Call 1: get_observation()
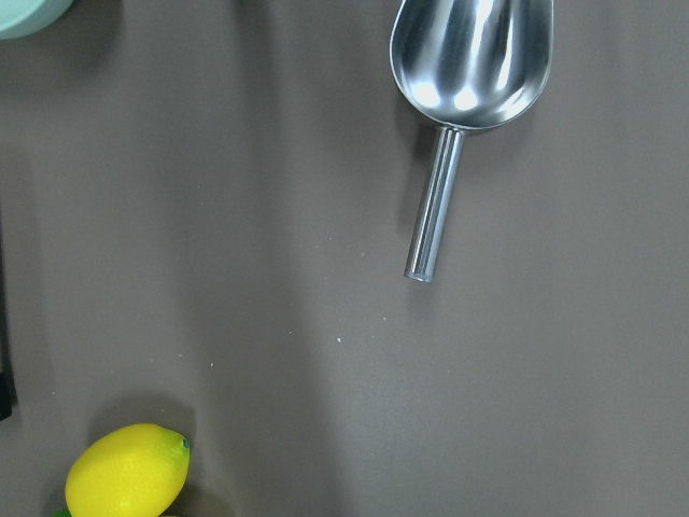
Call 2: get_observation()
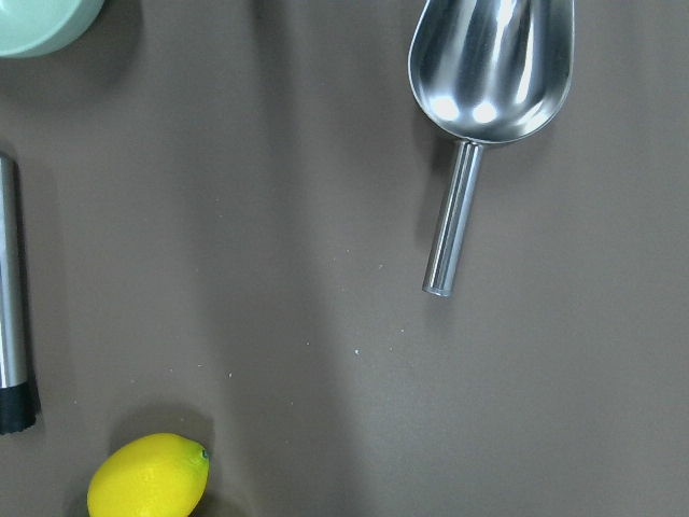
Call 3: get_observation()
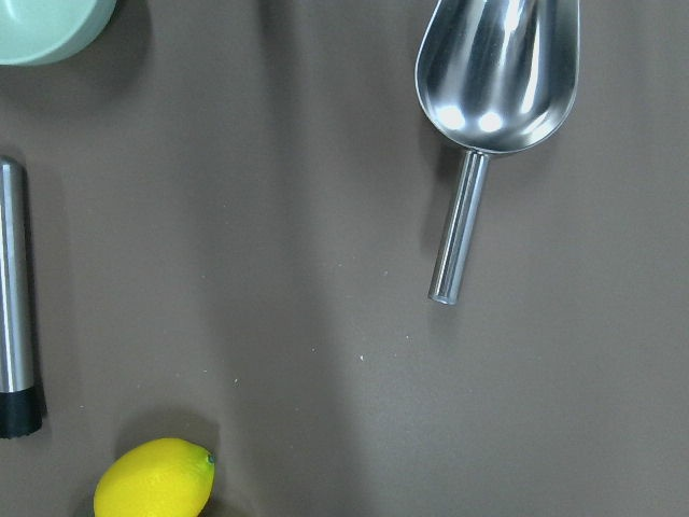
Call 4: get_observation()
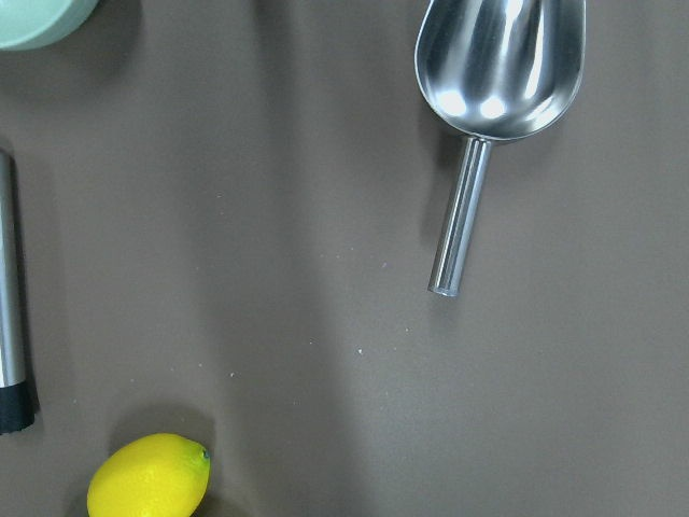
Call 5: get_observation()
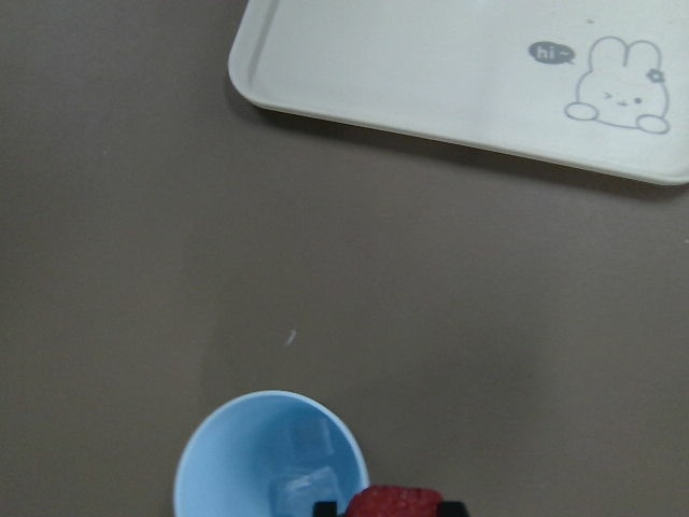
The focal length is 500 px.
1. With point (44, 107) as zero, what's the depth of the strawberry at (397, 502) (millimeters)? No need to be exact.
-204
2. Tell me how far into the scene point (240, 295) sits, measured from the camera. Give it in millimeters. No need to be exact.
302
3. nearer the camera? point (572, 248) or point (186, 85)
point (572, 248)
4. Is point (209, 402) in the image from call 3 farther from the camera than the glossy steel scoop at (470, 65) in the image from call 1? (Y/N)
Y
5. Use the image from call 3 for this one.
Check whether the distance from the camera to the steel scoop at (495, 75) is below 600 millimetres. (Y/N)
Y
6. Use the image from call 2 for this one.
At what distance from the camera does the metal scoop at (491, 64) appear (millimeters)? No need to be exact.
324
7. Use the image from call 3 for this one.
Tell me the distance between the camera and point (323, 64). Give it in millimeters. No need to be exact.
355
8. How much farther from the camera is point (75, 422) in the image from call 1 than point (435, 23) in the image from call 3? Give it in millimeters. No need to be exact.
74
